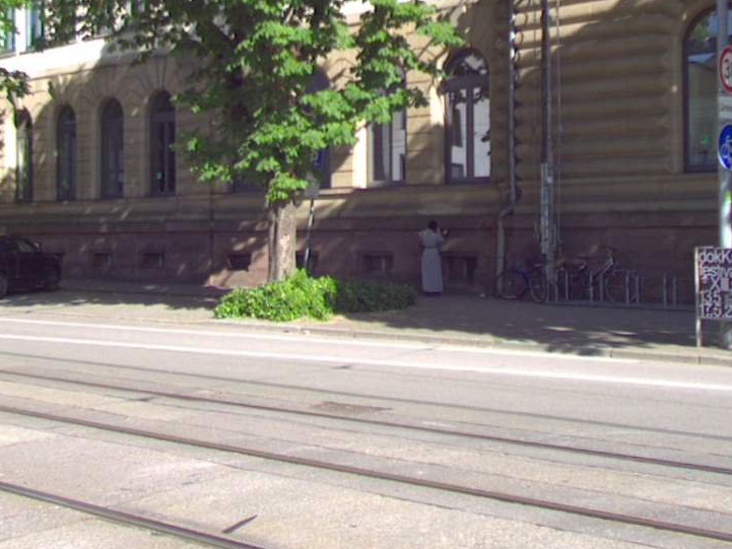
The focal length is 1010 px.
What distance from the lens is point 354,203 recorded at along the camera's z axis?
24.0 meters

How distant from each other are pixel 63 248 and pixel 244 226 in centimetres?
777

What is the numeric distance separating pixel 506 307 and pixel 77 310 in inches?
365

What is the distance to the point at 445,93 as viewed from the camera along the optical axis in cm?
2280

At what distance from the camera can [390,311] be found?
18.9 m

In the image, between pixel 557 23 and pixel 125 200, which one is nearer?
pixel 557 23

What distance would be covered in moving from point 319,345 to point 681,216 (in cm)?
783

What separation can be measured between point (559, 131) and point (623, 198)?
1.85 meters

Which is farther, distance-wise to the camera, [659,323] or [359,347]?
[659,323]

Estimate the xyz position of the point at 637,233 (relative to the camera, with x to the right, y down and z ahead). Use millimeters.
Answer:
(5138, -776, 19465)

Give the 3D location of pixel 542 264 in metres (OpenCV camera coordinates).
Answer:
(3.34, -0.21, 19.39)

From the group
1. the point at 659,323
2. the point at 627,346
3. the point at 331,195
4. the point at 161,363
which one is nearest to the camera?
the point at 161,363

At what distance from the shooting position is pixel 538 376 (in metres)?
11.2

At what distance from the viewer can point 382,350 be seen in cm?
1397

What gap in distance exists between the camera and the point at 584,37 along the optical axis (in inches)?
787

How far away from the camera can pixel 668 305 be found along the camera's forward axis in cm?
1887

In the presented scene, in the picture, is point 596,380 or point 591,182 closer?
point 596,380

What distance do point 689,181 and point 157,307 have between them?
11.2 m

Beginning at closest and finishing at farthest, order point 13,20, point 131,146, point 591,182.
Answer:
point 591,182 < point 131,146 < point 13,20

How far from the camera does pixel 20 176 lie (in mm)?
33150

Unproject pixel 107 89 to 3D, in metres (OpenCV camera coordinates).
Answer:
(-7.61, -5.28, 29.29)

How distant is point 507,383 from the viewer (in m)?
10.6

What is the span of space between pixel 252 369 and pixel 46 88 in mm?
22343
